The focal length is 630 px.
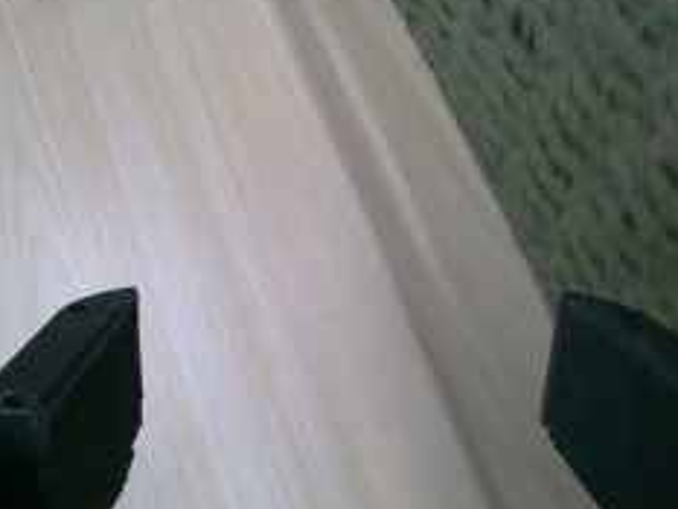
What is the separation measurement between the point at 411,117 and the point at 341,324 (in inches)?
3.25

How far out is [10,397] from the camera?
0.07 metres

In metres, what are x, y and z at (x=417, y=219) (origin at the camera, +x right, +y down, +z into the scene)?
(0.027, -0.012, 0.226)

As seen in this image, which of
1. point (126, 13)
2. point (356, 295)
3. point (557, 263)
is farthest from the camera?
point (126, 13)

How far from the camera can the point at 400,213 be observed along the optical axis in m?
0.23

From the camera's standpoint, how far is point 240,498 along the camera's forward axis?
0.650 feet

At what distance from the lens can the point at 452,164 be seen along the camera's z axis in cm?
23.2

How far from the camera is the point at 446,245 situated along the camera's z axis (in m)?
0.22

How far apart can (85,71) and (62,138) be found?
0.108 feet

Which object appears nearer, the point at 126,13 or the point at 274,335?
the point at 274,335

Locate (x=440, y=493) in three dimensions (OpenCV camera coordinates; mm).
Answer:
(31, 73, 194)

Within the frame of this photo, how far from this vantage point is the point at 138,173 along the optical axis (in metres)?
0.24

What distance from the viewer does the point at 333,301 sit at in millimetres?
219

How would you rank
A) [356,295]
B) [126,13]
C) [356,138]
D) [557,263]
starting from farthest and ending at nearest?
[126,13], [356,138], [356,295], [557,263]

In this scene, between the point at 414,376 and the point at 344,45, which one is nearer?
the point at 414,376

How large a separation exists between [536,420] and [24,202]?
8.06 inches

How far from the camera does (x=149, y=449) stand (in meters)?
0.21

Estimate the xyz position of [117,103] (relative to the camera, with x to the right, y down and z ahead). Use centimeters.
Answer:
(-9.1, -6.2, 25.6)

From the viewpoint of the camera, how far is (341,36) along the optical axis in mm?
256

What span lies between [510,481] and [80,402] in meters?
0.15

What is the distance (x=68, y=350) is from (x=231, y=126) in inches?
7.16

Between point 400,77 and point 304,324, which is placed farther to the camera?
point 400,77

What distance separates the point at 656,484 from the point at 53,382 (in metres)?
0.07
